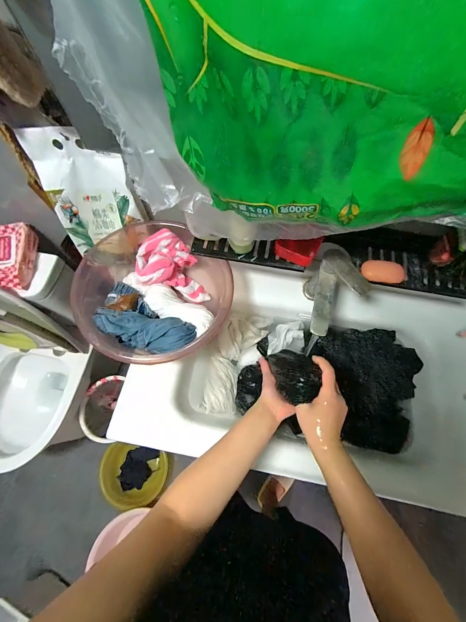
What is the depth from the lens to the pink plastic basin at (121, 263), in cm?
64.5
